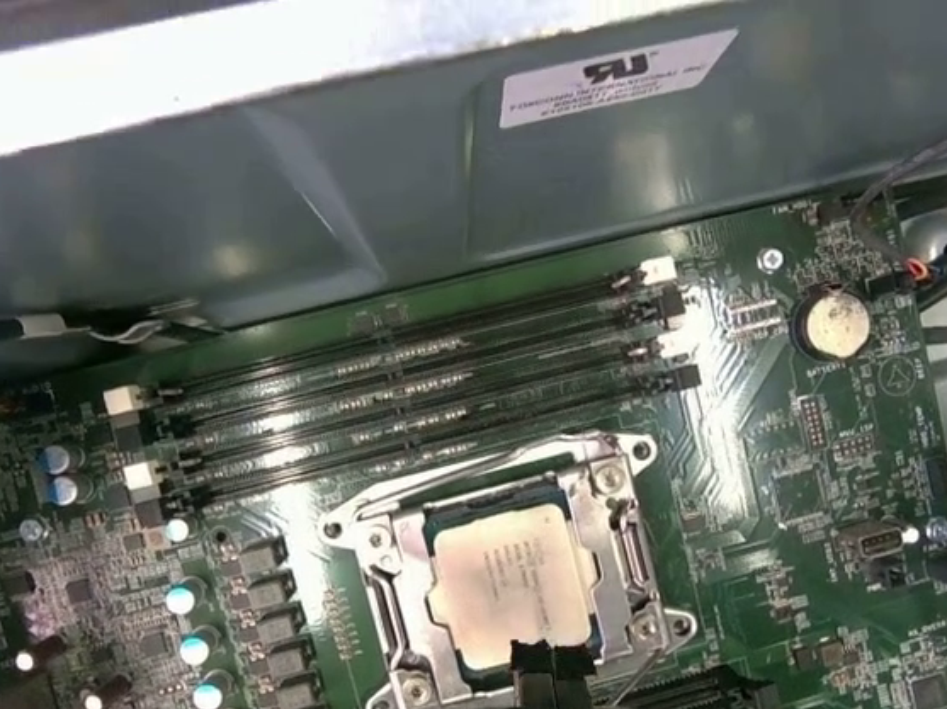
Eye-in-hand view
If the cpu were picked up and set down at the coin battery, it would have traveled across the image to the right.
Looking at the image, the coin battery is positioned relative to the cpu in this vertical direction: up.
